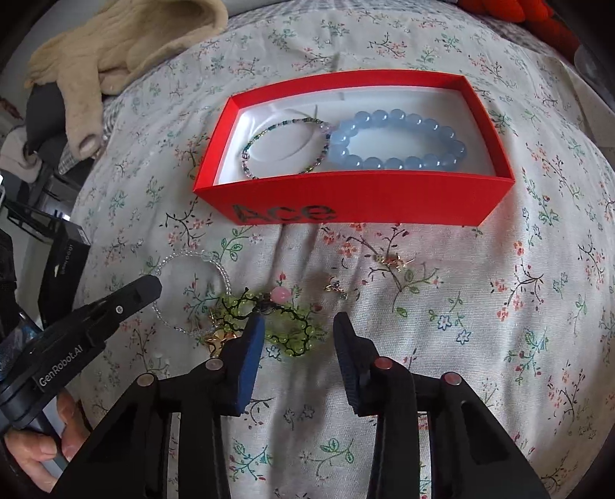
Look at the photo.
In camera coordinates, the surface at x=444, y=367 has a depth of 11 centimetres.
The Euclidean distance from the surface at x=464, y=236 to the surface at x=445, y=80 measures 11 centimetres.
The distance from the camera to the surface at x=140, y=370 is 16 centimetres.
